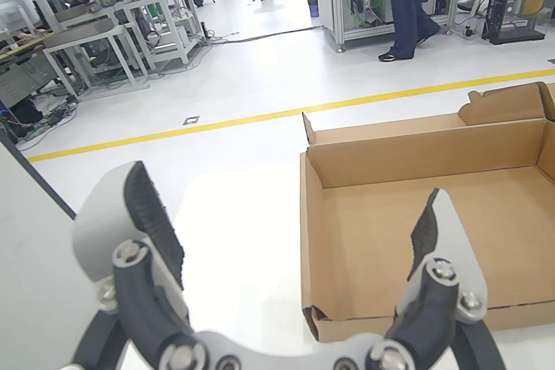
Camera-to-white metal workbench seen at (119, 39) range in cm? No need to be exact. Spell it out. Three hundred ten centimetres
